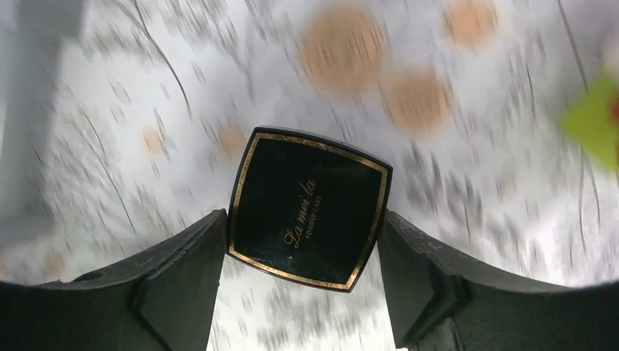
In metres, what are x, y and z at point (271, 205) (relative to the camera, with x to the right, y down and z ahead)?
(-0.017, 0.012, 0.135)

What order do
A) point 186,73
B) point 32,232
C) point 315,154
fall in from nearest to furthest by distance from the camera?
1. point 315,154
2. point 186,73
3. point 32,232

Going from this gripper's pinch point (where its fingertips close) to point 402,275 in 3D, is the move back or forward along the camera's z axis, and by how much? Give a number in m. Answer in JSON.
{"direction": "back", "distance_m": 0.041}

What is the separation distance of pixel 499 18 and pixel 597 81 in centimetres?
4.4

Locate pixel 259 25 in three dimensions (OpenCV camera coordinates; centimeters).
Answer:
(-2.3, -6.9, 14.2)

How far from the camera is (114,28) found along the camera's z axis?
0.492ft

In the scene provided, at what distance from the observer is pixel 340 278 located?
0.456 feet

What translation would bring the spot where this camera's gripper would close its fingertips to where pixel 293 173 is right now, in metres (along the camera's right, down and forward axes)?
(-0.005, -0.021, -0.018)

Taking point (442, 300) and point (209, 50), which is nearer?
point (442, 300)

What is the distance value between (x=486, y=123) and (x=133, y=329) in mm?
147

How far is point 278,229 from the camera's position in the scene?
0.448 ft

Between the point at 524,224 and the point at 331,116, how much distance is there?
103 millimetres

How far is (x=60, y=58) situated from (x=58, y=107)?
0.025m

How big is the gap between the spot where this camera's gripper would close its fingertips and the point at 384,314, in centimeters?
6.6

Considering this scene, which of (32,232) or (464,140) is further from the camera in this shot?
(32,232)

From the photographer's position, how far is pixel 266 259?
14.0cm

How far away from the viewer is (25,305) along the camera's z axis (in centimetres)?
4.3

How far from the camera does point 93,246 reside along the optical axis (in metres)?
0.174

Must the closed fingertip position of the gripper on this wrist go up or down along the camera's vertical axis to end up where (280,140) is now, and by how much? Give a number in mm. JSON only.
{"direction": "up", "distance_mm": 34}

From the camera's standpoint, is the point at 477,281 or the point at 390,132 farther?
the point at 390,132

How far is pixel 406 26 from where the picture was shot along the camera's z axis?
0.135 meters

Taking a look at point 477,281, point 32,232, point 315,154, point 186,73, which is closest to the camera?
point 477,281

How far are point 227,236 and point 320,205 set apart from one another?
43 mm

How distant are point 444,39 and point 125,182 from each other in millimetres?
170

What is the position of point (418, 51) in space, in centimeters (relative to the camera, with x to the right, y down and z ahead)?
(4.7, -5.5, 13.6)

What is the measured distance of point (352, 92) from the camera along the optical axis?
14.3 cm

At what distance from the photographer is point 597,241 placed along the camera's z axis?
5.60 inches
